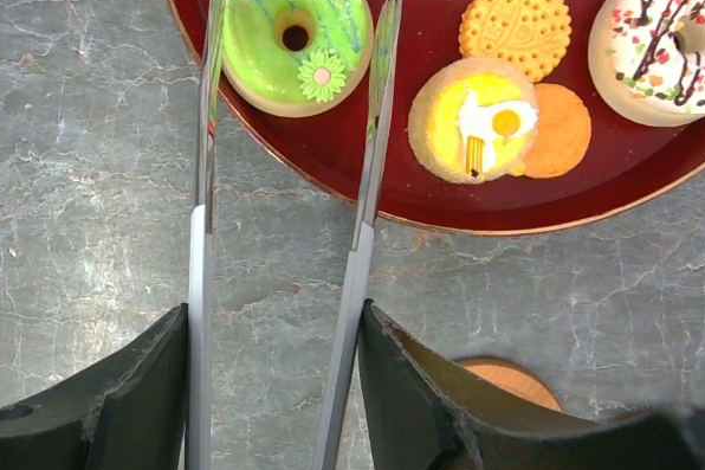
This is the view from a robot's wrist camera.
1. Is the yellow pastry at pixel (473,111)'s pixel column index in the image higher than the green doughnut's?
yes
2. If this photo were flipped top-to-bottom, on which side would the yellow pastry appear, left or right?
right
